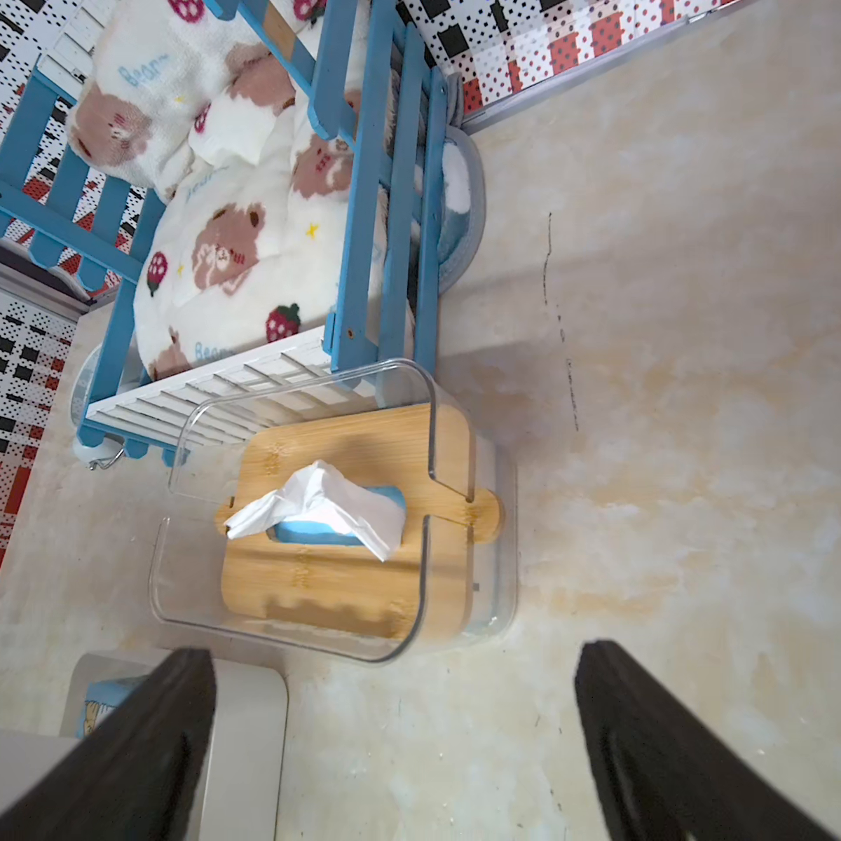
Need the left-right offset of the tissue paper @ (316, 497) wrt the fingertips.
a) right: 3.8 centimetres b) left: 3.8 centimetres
b
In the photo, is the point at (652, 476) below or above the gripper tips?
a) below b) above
b
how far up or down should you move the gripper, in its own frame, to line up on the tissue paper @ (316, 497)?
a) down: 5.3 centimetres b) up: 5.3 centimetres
a
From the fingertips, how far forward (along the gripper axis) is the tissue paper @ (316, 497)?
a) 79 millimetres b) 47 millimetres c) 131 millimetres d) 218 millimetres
c
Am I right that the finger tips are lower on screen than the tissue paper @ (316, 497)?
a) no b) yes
b
